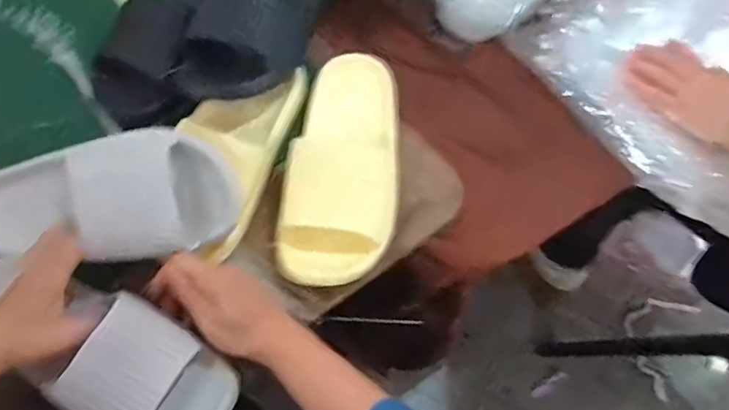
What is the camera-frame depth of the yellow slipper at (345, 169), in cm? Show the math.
Edge pixels: (361, 52), (327, 286)
Physical span across the line of sight ≈ 22.3 cm
Apparent span = sqrt((361 - 327)^2 + (286 - 52)^2) = 236 px
Focal length ≈ 530 px
Depth = focal length * physical span / apparent span = 530 * 22.3 / 236 = 50.1 cm
